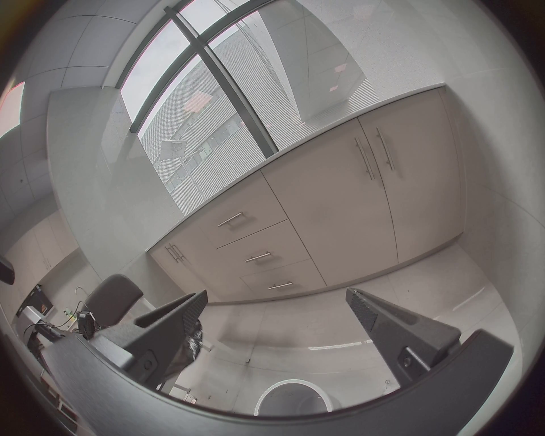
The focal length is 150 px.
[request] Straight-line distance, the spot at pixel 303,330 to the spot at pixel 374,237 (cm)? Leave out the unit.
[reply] 59.3
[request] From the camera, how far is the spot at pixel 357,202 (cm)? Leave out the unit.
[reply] 48.7
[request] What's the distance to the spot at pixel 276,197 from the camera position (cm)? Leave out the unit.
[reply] 55.4
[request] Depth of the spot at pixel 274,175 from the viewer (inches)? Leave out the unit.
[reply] 20.4
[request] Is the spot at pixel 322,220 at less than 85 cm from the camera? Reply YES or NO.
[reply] YES
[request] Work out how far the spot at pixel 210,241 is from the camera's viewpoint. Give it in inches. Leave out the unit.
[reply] 29.4
